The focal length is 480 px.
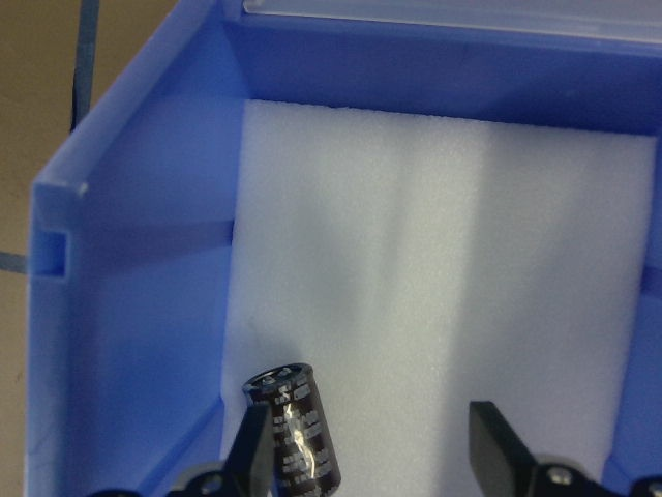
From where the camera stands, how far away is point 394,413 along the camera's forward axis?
0.229 metres

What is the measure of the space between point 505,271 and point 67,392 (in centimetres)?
17.7

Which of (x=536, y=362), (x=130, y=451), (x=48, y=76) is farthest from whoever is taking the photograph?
(x=48, y=76)

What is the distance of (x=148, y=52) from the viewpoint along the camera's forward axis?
144mm

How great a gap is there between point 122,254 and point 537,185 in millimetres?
173

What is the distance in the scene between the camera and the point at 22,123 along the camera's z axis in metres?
0.249

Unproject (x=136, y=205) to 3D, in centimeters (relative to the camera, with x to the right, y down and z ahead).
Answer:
(-5.8, -1.2, 13.8)

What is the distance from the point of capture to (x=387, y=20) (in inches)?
6.40

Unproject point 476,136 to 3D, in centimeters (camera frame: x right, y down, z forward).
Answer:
(6.3, -4.9, 21.5)

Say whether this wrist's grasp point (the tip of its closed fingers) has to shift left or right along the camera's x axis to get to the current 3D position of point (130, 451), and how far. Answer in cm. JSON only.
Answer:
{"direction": "left", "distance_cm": 7.6}

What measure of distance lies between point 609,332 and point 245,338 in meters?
0.169

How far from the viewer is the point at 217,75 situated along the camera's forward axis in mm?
181

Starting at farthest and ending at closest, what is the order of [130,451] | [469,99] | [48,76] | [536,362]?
[48,76], [536,362], [469,99], [130,451]

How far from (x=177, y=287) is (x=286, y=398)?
0.224 feet

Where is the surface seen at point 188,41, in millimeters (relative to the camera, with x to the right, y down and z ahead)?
(-48, -66, 154)

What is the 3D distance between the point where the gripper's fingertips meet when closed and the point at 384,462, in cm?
8.6

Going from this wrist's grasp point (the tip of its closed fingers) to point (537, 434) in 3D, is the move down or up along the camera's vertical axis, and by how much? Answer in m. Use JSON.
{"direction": "down", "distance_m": 0.028}

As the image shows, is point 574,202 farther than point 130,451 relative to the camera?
Yes

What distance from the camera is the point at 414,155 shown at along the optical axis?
8.60 inches

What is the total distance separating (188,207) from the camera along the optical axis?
0.174 metres

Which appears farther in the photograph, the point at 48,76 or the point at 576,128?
the point at 48,76

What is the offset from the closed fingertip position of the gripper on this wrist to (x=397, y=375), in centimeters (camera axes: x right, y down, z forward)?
(1.8, 0.2, 6.8)

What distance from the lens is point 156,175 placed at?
0.147 meters

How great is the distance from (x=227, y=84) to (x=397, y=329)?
0.132 m

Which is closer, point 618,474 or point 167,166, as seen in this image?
point 167,166

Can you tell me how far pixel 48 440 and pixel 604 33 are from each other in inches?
8.09

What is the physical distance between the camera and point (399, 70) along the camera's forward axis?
18.6 cm
